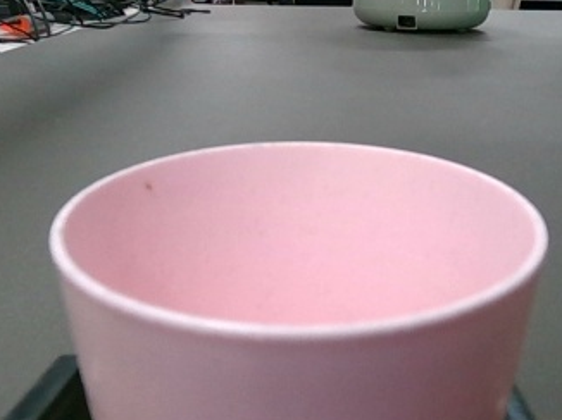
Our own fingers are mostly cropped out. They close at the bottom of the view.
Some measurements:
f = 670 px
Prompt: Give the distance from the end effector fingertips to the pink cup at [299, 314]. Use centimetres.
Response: ~2.8 cm

